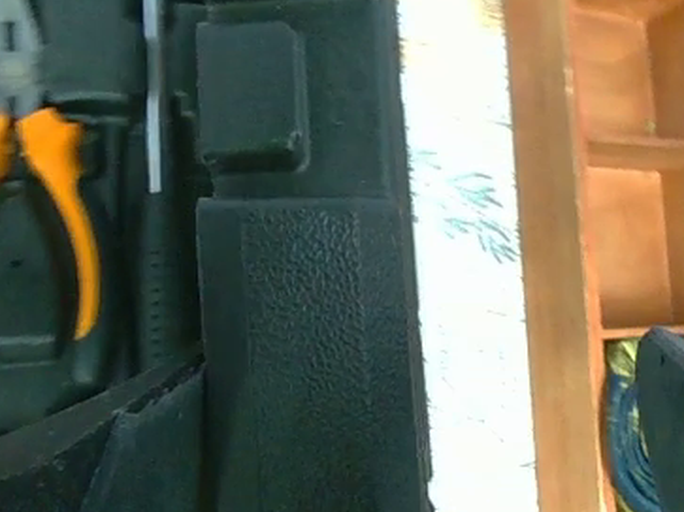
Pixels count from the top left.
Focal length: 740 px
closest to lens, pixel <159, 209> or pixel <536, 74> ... pixel <159, 209>
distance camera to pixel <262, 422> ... 4.6 inches
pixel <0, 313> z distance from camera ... 9.7 inches
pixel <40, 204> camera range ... 10.1 inches
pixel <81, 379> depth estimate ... 9.9 inches
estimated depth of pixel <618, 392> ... 11.2 inches
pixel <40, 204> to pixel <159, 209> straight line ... 1.5 inches
